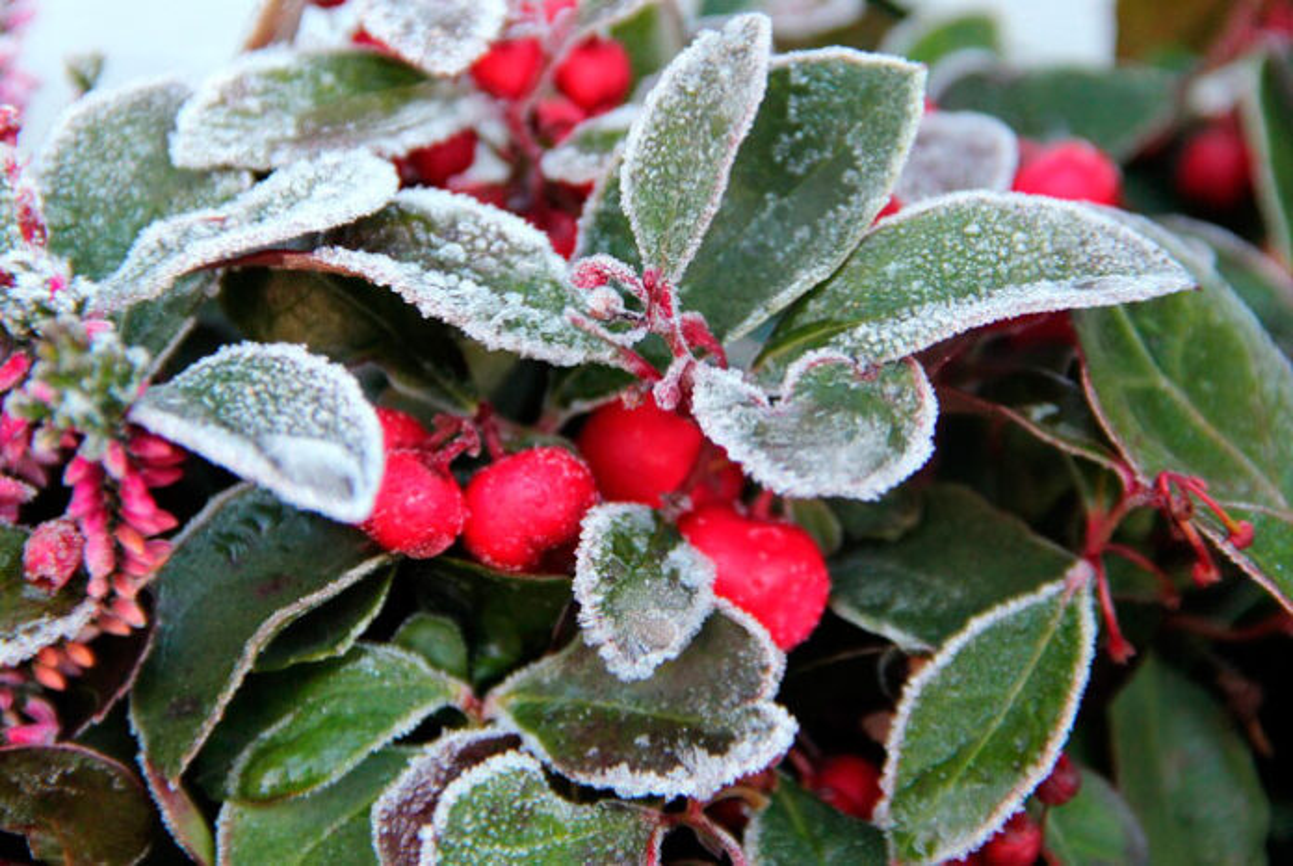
If you measured straight from the red berry near 764,569 to the leaf with white frosted edge near 972,275 with a ruler, what would you get?

2.3 cm

How long is the red berry near 764,569 in actual size?

1.1 cm

